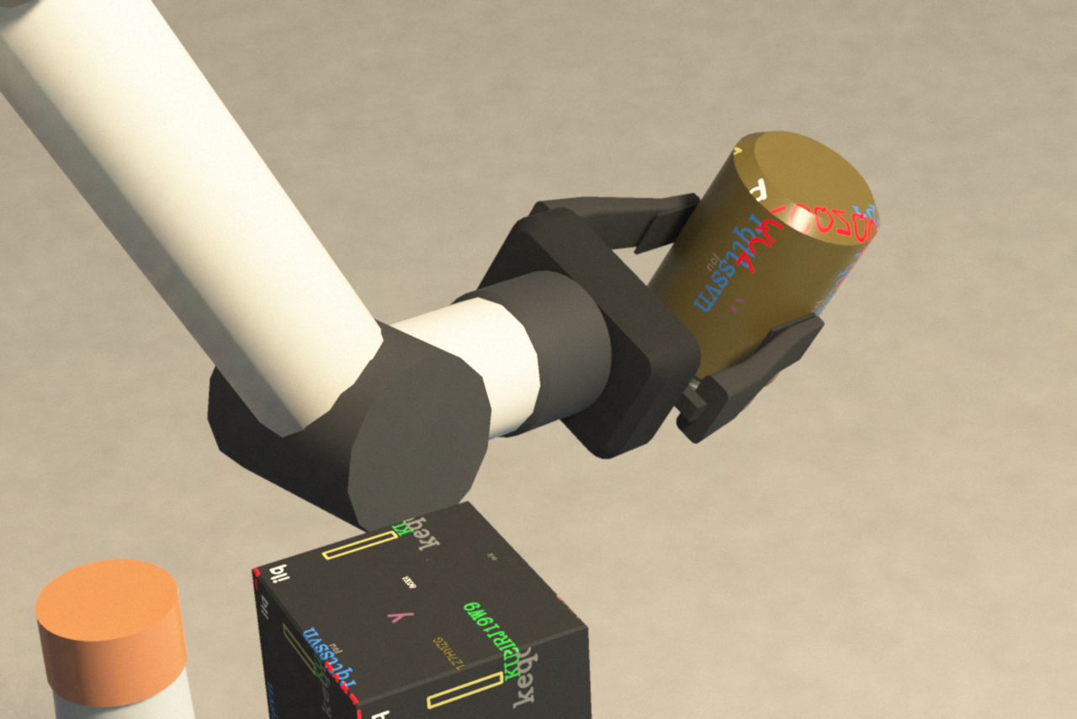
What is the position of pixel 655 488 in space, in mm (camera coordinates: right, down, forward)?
(107, 119, 2244)

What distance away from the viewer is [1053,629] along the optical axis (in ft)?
6.658

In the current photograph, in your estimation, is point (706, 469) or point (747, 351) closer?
point (747, 351)

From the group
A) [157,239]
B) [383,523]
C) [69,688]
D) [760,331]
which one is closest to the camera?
[69,688]

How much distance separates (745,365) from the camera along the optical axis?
919mm

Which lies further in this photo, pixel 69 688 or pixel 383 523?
pixel 383 523

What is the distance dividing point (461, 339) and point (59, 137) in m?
0.185

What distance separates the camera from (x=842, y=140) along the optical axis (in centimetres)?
289.3

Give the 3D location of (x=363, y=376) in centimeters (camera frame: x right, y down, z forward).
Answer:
(-5.6, 0.6, 78.1)

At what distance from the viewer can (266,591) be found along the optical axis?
2.243 feet

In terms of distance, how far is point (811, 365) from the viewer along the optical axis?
7.969ft

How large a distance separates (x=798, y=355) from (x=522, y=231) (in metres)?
0.139

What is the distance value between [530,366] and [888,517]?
1380 millimetres

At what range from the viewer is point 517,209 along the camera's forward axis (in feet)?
9.078

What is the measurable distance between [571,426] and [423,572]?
22.7 cm

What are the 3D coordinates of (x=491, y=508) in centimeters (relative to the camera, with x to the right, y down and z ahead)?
(-4.3, 13.5, 222.7)

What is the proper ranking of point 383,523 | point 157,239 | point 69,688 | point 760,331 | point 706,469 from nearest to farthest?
point 69,688
point 157,239
point 383,523
point 760,331
point 706,469

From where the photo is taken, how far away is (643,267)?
103.53 inches

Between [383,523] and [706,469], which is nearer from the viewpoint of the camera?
[383,523]

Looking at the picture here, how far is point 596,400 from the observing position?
35.22 inches

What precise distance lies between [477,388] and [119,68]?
0.182m

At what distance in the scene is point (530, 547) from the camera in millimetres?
2168

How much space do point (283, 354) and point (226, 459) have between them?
157.7 centimetres
